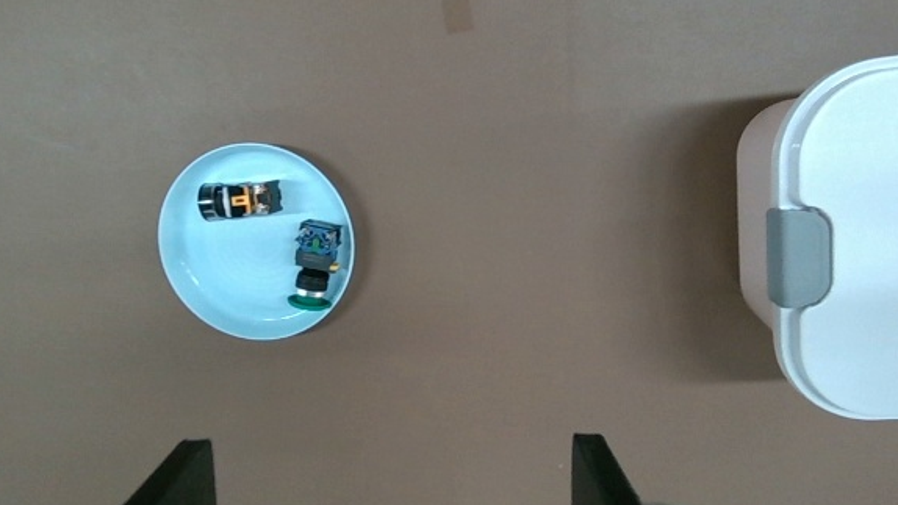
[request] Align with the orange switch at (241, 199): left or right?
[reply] Left
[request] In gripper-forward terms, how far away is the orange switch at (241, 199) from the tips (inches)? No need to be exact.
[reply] Around 15 inches
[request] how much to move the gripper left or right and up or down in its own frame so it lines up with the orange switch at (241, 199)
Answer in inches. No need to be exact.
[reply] 6 inches left, 2 inches up
